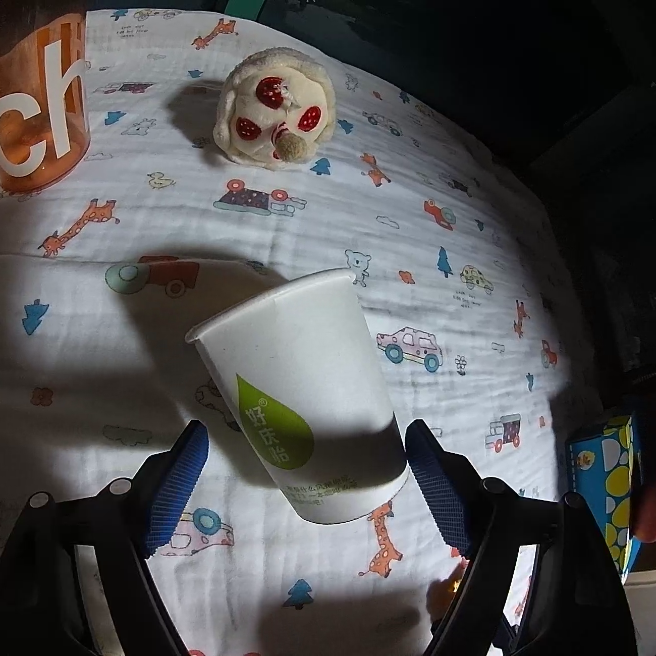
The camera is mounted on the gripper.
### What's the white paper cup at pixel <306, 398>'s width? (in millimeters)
50 mm

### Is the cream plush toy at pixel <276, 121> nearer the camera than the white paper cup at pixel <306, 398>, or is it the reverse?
The white paper cup

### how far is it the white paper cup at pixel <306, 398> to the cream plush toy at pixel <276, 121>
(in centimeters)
15.4 cm

